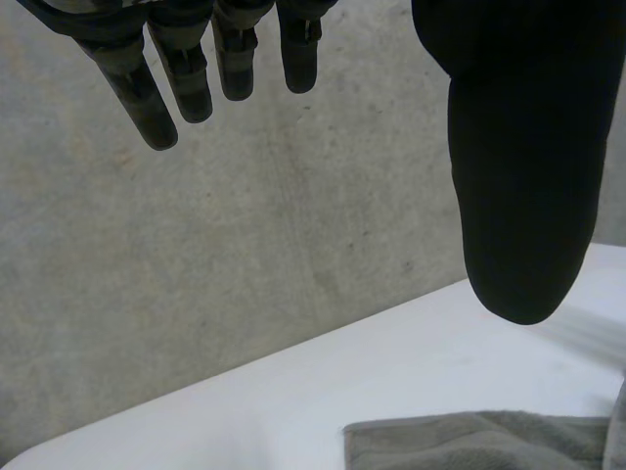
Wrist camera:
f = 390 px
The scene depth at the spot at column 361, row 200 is 0.754 m.
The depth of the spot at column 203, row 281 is 0.675 m.
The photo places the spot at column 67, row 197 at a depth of 0.594 m.
